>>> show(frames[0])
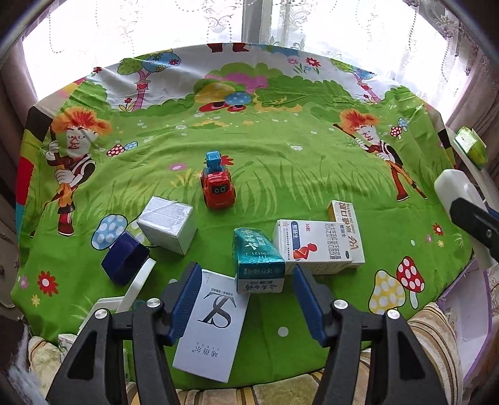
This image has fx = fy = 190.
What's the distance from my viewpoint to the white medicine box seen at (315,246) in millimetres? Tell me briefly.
152 millimetres.
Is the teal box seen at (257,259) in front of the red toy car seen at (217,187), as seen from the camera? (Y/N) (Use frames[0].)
Y
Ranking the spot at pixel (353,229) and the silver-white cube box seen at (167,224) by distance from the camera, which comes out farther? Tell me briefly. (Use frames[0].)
The spot at pixel (353,229) lies farther out.
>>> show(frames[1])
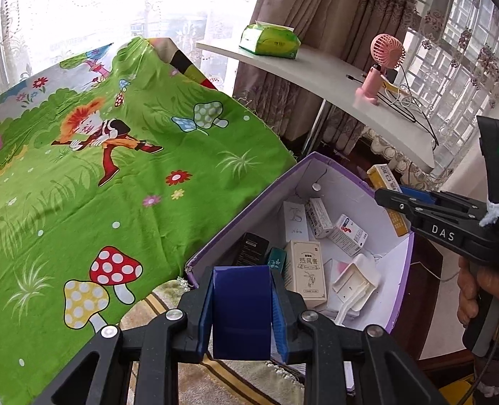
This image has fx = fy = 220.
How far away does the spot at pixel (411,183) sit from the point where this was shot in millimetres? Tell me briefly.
I'd say 1263 millimetres.
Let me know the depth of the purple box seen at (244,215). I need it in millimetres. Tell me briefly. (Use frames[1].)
I'd say 271 millimetres.
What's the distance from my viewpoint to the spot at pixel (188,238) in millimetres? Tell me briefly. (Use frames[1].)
The camera is 229 millimetres from the spot at pixel (188,238).
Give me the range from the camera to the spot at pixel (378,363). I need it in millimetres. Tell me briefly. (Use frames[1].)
47 millimetres.
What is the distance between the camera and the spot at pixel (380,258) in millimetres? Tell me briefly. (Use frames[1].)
Maybe 382 millimetres.
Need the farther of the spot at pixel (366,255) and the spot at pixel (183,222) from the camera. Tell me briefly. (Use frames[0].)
It would be the spot at pixel (366,255).
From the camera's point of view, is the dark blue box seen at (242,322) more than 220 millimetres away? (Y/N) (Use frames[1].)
N
